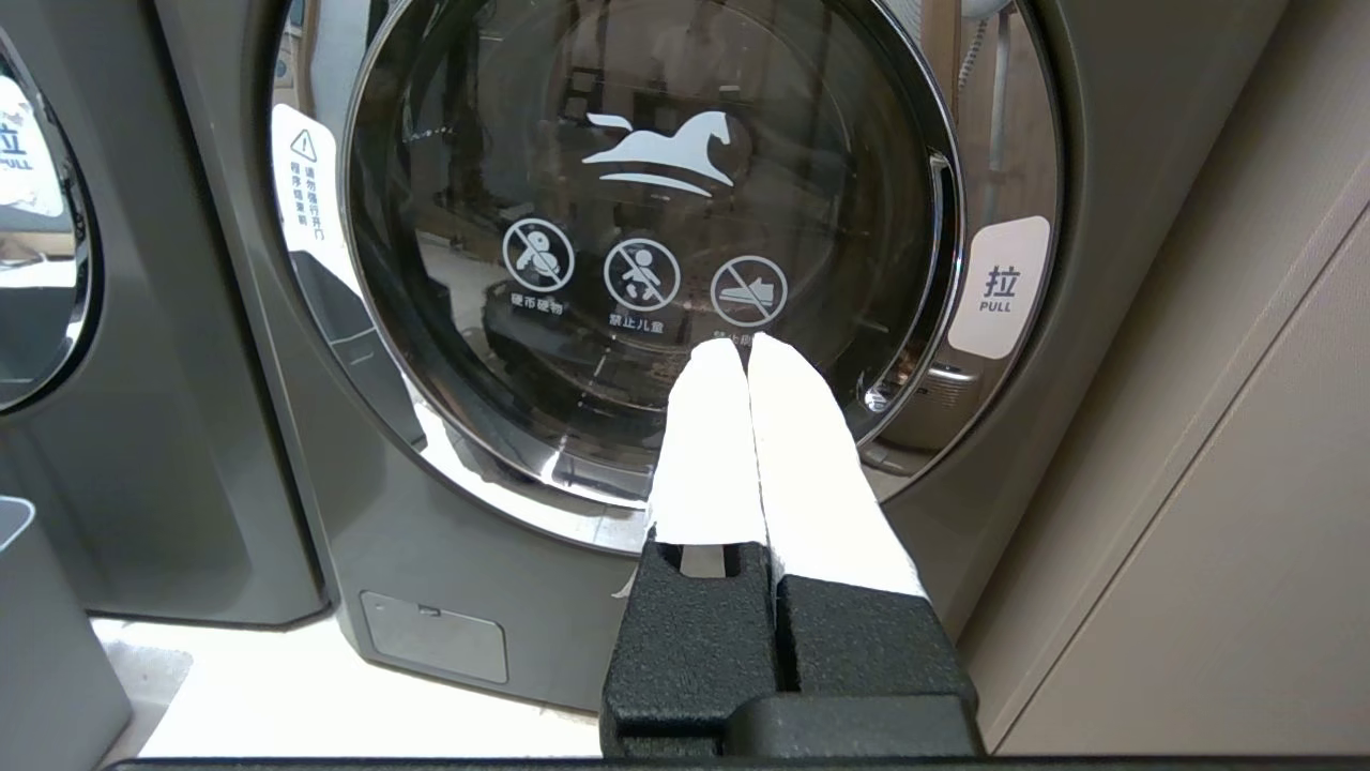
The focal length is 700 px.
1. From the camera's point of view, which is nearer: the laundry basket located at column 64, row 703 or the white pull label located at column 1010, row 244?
Should be the white pull label.
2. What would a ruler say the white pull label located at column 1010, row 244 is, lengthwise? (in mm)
I'd say 94 mm.
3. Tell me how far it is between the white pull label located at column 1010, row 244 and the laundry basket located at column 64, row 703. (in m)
0.895 m
